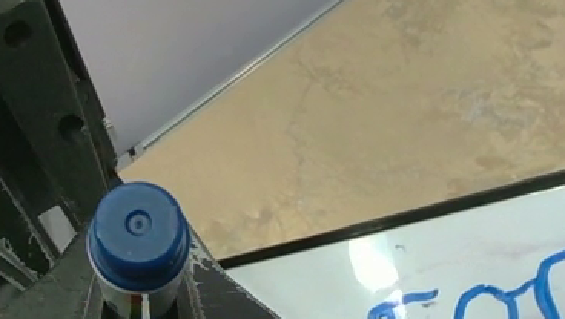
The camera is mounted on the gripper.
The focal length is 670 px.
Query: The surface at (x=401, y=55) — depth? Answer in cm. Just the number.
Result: 64.7
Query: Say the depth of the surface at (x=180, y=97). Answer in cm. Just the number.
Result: 79.3
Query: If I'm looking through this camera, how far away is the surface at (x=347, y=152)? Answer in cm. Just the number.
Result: 60.3
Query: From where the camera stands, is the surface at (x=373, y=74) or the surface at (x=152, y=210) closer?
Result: surface at (x=152, y=210)
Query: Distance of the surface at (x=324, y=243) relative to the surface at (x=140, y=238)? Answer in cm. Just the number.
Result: 23.0
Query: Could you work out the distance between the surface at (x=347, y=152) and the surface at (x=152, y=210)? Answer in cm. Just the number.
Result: 51.2
